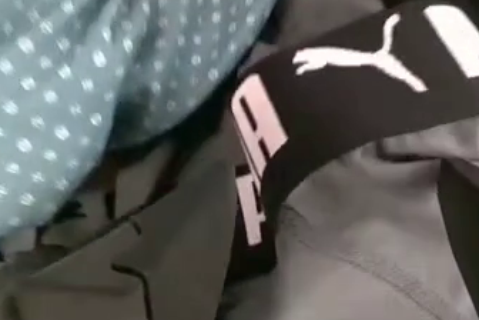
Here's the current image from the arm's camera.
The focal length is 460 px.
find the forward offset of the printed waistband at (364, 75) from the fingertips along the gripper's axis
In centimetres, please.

I'd say 1.6 cm.

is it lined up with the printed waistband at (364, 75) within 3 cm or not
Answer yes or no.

Yes.

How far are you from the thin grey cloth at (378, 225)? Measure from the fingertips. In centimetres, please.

Distance is 1.6 cm.

